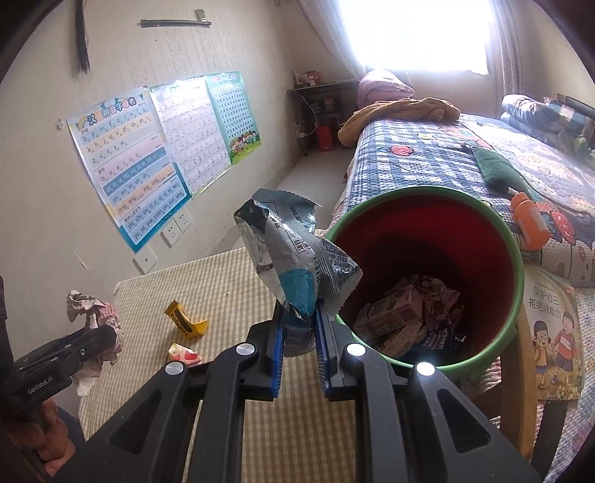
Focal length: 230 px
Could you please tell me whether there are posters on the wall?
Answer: Yes, there are posters on the wall.
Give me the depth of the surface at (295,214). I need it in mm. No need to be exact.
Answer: 122 millimeters.
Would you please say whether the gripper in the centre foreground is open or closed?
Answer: Closed on a crumpled wrapper
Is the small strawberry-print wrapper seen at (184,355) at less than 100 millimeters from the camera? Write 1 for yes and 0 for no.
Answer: 0
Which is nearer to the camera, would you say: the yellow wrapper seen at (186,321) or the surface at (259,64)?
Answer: The yellow wrapper seen at (186,321).
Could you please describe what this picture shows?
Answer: In a bedroom, a black gripper holds a crumpled silver and blue wrapper above a checked table surface, beside a round bin with a red inside and a green rim, with a bed and a bright window behind.
